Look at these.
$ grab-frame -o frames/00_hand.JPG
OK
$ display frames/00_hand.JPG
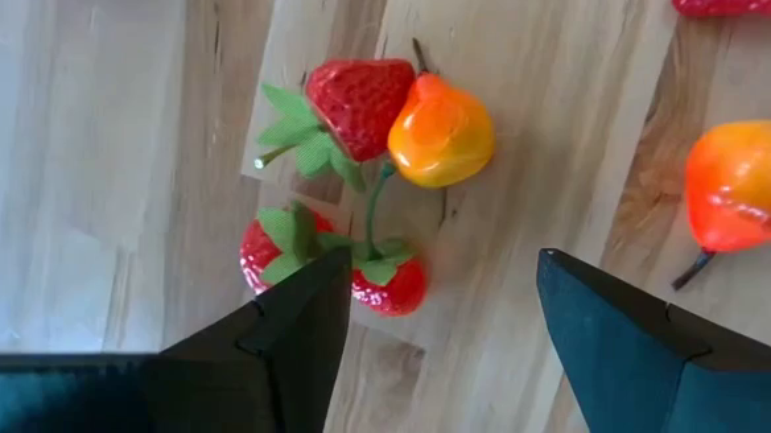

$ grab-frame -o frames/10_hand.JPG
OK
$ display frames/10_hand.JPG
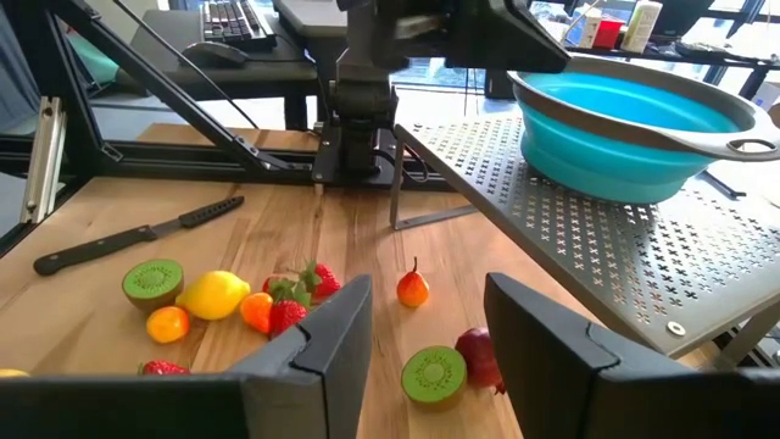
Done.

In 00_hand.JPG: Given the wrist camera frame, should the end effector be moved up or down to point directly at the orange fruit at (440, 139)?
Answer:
Up.
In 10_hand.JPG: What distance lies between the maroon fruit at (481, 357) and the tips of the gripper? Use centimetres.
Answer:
22.8 centimetres.
